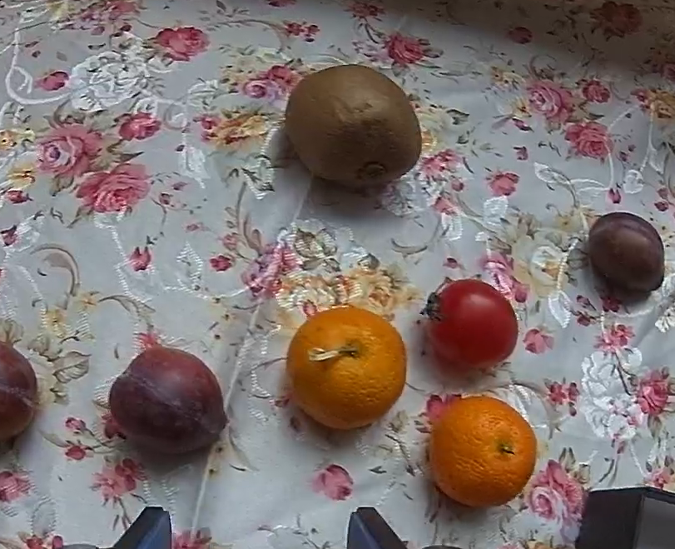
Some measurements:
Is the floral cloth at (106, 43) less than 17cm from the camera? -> Nope.
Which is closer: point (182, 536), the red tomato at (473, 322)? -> Point (182, 536).
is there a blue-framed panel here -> Nope.
